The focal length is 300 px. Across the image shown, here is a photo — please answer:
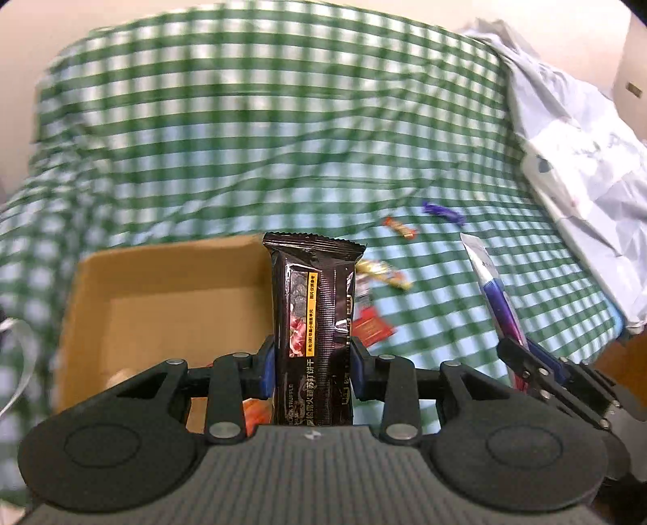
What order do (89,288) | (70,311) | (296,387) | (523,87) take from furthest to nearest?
(523,87), (89,288), (70,311), (296,387)

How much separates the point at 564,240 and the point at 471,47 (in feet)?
2.068

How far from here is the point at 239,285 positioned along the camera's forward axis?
18.05 inches

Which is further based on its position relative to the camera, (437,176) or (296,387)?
(437,176)

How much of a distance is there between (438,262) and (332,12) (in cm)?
58.7

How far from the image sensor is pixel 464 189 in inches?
29.29

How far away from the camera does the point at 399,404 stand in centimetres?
7.0

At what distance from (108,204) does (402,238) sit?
2.053 feet

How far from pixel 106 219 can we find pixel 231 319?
0.365m

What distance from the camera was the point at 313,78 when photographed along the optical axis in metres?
0.541

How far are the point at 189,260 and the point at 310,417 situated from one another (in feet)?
1.091

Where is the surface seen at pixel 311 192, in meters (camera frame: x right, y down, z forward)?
(-0.008, -0.159, 0.610)

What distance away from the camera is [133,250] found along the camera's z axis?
1.175ft

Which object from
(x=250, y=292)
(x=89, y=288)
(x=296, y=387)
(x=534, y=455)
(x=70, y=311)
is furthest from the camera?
(x=250, y=292)

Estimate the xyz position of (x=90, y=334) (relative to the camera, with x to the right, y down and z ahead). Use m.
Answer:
(-0.307, 0.090, 0.321)

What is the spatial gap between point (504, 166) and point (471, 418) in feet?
3.264

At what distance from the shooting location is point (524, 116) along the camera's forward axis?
65.0 cm

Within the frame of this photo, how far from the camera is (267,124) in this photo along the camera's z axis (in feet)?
1.863

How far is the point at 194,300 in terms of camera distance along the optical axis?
17.19 inches

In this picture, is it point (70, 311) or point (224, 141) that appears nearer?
point (70, 311)

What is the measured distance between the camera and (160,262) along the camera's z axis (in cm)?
38.7

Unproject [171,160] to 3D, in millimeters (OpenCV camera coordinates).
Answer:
(-301, -227, 550)

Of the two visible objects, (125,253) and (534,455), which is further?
(125,253)
